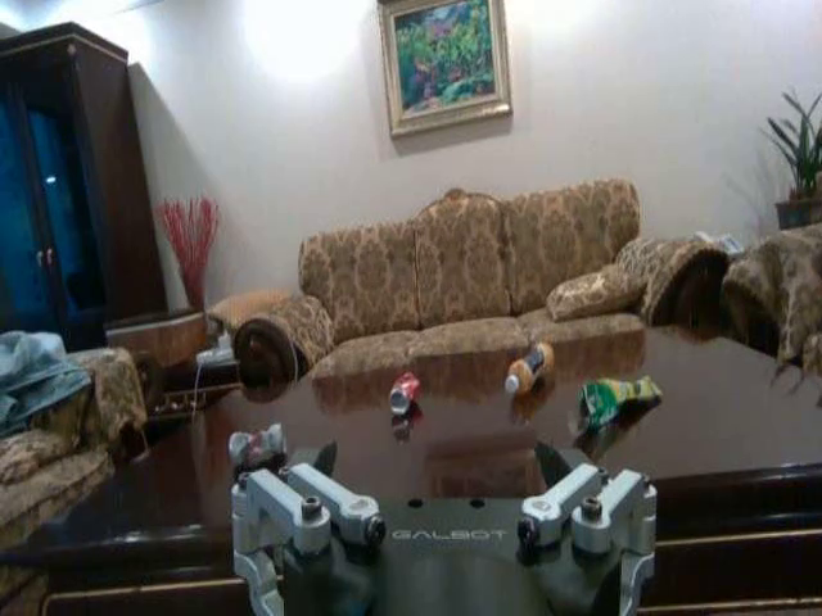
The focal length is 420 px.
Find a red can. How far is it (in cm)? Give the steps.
Position in the image: (406, 385)
Opposite edges: (392, 410), (414, 376)
Size in the image = √((414 - 392)² + (410 - 376)²) = 40 px
Actual size ≈ 10.5 cm
Distance from the camera = focal length · actual size / size in the image = 420 · 10.5 / 40 = 110.2 cm
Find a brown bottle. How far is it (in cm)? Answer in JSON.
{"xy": [523, 372], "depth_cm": 103.8}
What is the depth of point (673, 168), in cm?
256.0
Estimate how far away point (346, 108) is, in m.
2.776
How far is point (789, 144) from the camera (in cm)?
231.1
